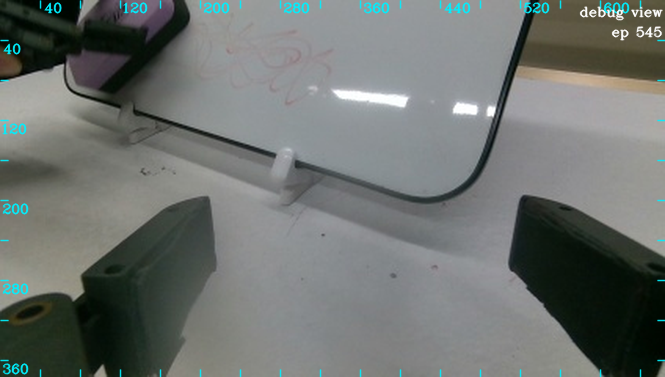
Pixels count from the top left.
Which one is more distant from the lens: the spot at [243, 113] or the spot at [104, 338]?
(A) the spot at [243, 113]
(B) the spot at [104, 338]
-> A
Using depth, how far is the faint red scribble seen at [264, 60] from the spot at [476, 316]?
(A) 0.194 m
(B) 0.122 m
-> A
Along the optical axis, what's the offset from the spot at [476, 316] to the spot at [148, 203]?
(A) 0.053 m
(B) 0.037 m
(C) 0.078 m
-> C
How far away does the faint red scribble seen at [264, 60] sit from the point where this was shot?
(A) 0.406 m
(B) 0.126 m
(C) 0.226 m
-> C
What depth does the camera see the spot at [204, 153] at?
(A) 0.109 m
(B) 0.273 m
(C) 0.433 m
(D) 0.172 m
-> B
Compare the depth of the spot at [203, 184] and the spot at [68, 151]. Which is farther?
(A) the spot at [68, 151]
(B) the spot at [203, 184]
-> A
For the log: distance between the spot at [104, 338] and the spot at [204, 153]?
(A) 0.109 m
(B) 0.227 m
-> B
